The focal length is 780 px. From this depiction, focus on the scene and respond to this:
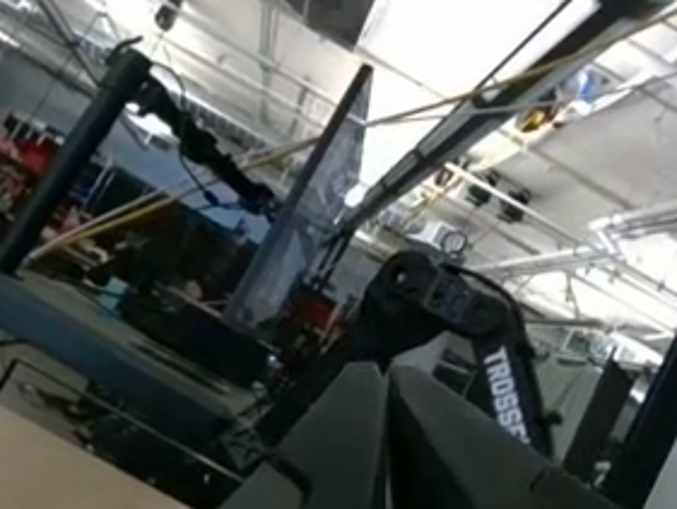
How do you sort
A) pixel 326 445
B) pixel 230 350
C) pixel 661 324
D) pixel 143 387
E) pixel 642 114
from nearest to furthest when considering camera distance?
pixel 326 445
pixel 143 387
pixel 230 350
pixel 642 114
pixel 661 324

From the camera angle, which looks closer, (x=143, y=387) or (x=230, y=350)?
(x=143, y=387)

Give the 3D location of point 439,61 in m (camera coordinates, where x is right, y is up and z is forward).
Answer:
(0.469, 0.901, 3.679)

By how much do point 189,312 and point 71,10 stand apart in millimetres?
3522

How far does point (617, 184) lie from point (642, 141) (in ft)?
1.588

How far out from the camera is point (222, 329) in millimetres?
1290

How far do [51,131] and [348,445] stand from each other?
4.357 m

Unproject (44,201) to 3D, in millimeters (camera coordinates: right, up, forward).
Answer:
(-427, 76, 1118)

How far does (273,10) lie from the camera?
3940mm

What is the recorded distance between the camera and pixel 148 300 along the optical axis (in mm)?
1306

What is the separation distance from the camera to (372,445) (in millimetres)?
79

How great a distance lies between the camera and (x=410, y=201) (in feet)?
14.263

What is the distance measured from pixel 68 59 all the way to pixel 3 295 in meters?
3.451

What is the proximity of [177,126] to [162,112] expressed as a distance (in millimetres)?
38

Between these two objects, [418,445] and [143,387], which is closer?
[418,445]

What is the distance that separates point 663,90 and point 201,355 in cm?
248.1

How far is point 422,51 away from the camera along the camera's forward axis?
12.091 ft

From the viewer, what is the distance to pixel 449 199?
436.9 cm

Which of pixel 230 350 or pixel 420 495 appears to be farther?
pixel 230 350

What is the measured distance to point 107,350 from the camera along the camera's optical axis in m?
0.992

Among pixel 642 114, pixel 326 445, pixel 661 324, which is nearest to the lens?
pixel 326 445

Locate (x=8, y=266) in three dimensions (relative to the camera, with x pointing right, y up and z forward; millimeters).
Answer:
(-478, -18, 1113)

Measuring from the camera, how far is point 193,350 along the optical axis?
1286 mm
